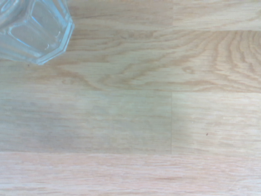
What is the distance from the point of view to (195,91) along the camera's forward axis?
206 mm

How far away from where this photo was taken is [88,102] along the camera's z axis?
206mm

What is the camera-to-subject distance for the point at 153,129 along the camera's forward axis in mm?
205

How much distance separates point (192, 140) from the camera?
0.204 meters

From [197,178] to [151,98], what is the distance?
75mm

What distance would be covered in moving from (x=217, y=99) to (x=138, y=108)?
0.065m

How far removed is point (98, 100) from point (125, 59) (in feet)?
0.133

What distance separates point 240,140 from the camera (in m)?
0.203

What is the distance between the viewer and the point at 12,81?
208 mm

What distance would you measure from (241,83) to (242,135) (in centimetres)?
4.2

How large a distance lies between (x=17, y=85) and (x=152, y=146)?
0.403ft

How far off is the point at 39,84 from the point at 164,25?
0.378 feet

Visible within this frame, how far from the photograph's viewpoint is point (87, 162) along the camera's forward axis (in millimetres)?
204

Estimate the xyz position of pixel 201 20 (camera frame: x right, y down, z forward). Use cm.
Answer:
(5.9, -6.3, 20.8)

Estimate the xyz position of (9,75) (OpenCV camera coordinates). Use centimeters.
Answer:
(-10.1, -1.7, 20.8)

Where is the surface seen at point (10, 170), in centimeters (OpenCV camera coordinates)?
(-9.9, 6.1, 20.5)

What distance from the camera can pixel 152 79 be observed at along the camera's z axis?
8.11 inches

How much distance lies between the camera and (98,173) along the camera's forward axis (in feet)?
0.667
